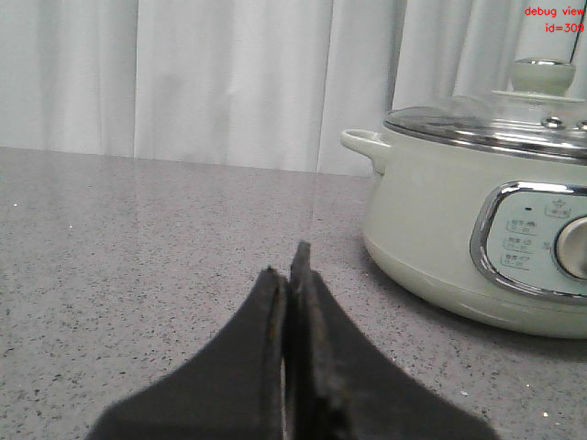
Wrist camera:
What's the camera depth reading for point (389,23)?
around 72.4 cm

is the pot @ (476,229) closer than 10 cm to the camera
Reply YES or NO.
NO

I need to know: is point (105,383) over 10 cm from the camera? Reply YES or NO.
YES

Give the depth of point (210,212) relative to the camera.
around 54.0 cm

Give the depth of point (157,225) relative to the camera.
around 48.3 cm

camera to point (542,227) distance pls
around 28.0 cm

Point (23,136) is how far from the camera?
around 77.4 cm

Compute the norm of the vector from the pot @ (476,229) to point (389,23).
around 52.2 cm

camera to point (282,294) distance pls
around 11.4 cm

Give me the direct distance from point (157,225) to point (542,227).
around 36.2 cm

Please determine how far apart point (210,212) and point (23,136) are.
around 44.8 cm

